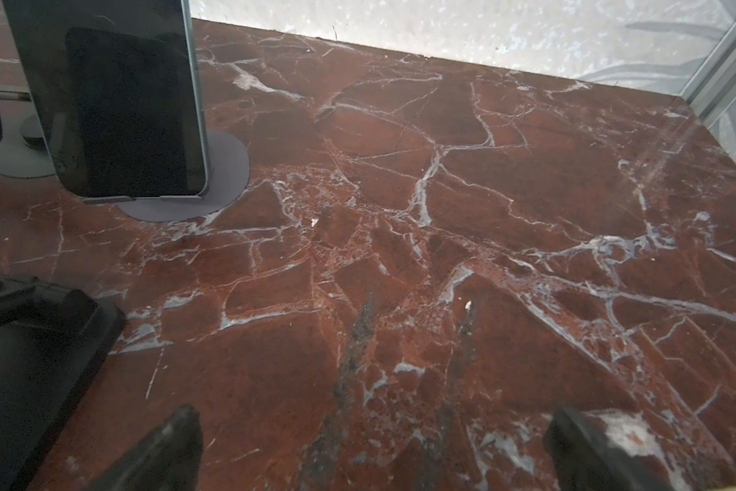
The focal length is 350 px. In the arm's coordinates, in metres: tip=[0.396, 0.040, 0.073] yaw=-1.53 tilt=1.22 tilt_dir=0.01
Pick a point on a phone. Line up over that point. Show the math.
Phone: pixel (122, 69)
Spot straight below the gripper: (353, 473)
Gap right in the image ≈ -0.110 m
Gap up in the image ≈ 0.128 m
Image right, in the arm's axes = (cos(yaw), sin(yaw)) = (cos(-1.53), sin(-1.53)) = (0.041, -0.999)
Image up, in the arm's axes = (-sin(yaw), cos(yaw)) = (0.999, 0.041)
Move = gap right × image right + gap up × image up = -0.110 × (0.041, -0.999) + 0.128 × (0.999, 0.041) = (0.123, 0.115) m
New position = tip + move = (0.396, 0.040) + (0.123, 0.115) = (0.519, 0.155) m
Length of the move = √(0.123² + 0.115²) = 0.168 m
Already lined up (within 0.02 m)? 0.168 ≥ 0.02, so no
